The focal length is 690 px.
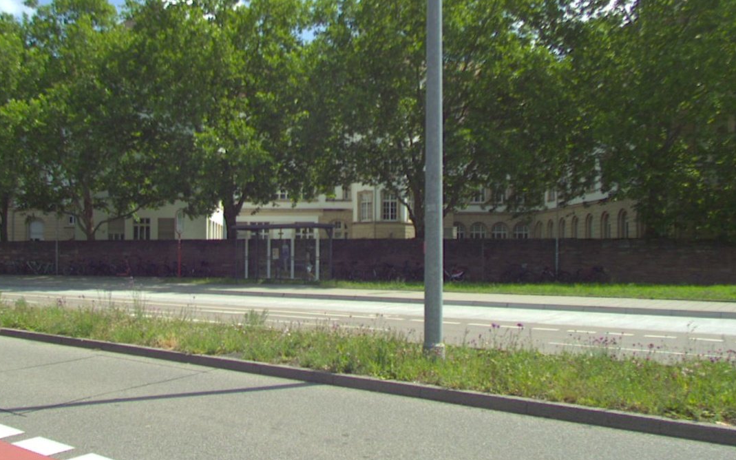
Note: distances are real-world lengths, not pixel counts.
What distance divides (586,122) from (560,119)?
60.9 inches

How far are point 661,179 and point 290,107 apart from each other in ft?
58.8

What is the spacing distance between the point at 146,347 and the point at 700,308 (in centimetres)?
1409

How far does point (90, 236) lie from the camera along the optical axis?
42.1m

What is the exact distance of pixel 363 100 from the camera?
101 ft

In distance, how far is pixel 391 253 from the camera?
37352 mm

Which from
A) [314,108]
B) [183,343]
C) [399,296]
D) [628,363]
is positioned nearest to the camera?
[628,363]

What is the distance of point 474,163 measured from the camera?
34203mm

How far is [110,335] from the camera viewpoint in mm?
9915

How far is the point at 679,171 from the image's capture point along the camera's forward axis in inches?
1432

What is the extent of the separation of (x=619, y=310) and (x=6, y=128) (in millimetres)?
29990

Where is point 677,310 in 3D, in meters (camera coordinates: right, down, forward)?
(7.31, 1.90, 18.15)

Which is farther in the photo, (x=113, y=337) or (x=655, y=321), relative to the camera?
(x=655, y=321)

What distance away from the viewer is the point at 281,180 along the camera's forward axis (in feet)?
134

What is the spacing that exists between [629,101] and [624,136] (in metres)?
2.05

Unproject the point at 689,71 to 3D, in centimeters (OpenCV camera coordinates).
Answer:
(1224, -596, 2946)

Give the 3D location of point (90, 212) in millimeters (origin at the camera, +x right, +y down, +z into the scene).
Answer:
(-17833, -1126, 41979)

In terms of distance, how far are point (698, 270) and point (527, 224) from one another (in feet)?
127

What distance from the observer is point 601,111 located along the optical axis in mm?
32175

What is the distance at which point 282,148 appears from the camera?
144 feet

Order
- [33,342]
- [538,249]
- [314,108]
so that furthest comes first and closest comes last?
1. [538,249]
2. [314,108]
3. [33,342]

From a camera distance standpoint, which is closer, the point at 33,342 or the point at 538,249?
the point at 33,342

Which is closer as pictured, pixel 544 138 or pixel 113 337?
pixel 113 337
